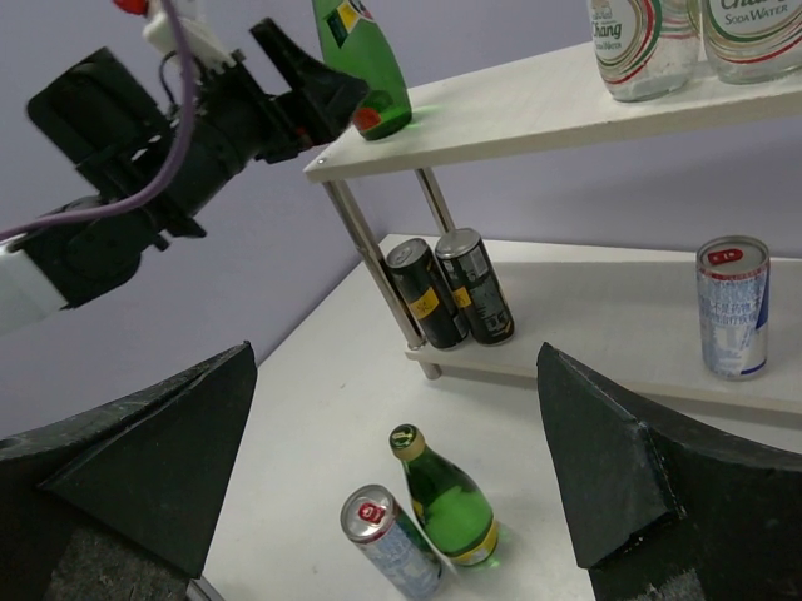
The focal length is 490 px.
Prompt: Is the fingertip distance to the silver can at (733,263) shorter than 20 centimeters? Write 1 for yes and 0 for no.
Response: 0

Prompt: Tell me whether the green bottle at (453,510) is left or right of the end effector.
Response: From what I can see, right.

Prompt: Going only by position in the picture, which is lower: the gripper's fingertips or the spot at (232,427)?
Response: In the picture, the spot at (232,427) appears lower than the gripper's fingertips.

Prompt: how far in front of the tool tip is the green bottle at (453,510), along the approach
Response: Still 5.4 centimeters.

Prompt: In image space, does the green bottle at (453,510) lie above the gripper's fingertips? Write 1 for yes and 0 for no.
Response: 0.

